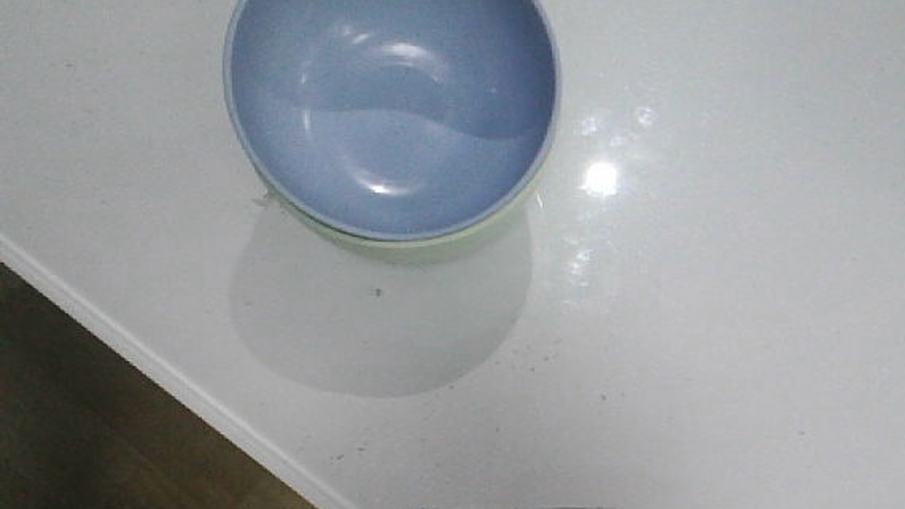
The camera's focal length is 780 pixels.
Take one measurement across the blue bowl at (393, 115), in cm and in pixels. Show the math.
Real span ≈ 13.2 cm
Opposite edges: (233, 118), (552, 118)
Span in the image = 552 - 233 = 319 px
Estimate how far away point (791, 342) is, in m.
0.37
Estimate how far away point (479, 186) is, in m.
0.37
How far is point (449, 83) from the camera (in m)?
0.39
